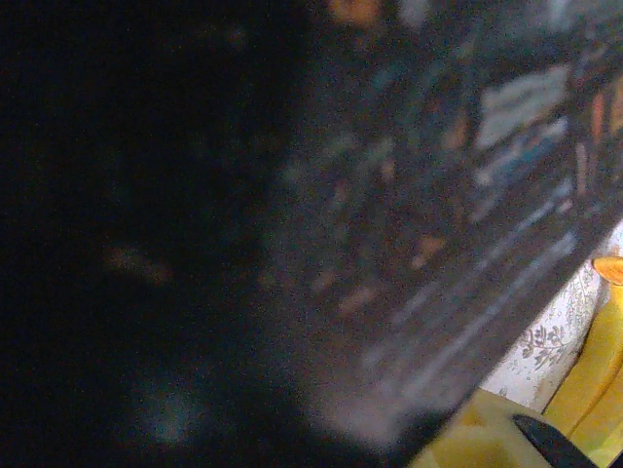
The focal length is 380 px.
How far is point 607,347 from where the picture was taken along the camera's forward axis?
0.332m

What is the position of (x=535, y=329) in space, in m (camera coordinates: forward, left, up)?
(0.271, -0.159, -0.068)

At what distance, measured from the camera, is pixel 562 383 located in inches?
13.23

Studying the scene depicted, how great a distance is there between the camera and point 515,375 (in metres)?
0.268

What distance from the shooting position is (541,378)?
0.997 ft

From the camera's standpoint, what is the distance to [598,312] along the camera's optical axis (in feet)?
1.143

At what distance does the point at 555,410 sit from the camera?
31.7cm

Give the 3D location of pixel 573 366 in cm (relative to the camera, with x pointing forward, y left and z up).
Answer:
(34.9, -24.1, -12.2)

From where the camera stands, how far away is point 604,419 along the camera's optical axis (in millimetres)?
294

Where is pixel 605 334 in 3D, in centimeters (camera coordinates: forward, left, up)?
(33.6, -26.1, -9.0)

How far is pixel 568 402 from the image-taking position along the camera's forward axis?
31.7 cm

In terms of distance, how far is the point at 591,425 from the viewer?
11.55 inches
